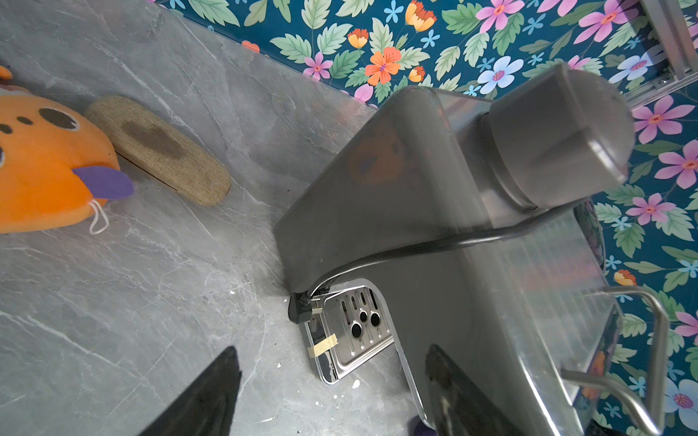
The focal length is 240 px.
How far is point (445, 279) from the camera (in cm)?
13.6
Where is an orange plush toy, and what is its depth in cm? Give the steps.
Position in the image: (61, 176)
Endpoints: (66, 107), (66, 225)
Apparent span = 225 - 107 = 118 px
Physical span: about 9.8 cm
Distance = focal length * physical span / apparent span = 240 * 9.8 / 118 = 19.9 cm
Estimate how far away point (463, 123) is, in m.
0.147
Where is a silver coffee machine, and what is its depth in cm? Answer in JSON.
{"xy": [437, 253], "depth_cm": 13.7}
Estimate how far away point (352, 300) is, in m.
0.336
